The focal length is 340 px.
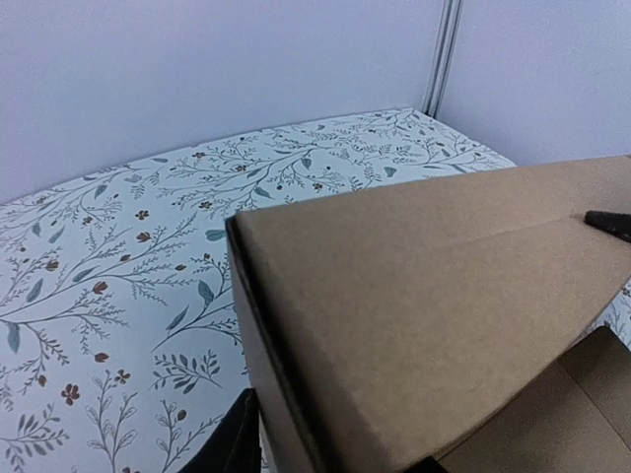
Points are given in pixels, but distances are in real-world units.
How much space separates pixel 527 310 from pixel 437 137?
1.992ft

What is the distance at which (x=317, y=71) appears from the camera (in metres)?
0.531

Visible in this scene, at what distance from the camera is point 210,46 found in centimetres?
40.7

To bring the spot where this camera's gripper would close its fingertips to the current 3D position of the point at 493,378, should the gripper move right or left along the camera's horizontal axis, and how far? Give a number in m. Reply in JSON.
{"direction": "right", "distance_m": 0.024}

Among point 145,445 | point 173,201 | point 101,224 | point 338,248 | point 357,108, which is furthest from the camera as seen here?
point 357,108

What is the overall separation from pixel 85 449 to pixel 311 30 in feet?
1.919

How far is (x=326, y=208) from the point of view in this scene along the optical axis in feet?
0.237

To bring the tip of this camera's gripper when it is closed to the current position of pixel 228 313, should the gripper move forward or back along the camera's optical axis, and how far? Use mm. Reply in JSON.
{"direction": "forward", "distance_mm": 168}

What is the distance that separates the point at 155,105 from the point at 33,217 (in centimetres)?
22.5

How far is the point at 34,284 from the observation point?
251 mm

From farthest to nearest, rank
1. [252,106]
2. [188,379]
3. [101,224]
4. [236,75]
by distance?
[252,106]
[236,75]
[101,224]
[188,379]

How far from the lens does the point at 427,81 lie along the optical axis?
0.692m

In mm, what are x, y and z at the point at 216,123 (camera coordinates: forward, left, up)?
(487, 148, 166)

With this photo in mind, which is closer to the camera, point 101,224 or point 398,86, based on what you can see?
point 101,224

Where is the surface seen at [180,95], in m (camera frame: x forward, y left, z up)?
(0.427, 0.187, 0.194)

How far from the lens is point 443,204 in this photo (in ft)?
0.242

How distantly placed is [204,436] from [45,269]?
0.238m

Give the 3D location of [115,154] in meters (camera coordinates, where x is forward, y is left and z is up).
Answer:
(0.418, 0.282, 0.111)

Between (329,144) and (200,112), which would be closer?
(200,112)

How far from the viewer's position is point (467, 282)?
0.052 m

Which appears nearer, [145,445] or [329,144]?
[145,445]

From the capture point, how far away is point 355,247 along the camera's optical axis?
0.197 ft

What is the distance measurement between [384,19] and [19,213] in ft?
2.196

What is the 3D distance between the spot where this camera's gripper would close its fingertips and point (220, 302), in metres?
0.193

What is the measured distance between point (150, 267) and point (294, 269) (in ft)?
0.912

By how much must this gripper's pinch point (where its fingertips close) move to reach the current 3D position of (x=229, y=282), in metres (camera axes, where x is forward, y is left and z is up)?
(0.193, 0.073, 0.008)

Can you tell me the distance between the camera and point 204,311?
26.0 centimetres
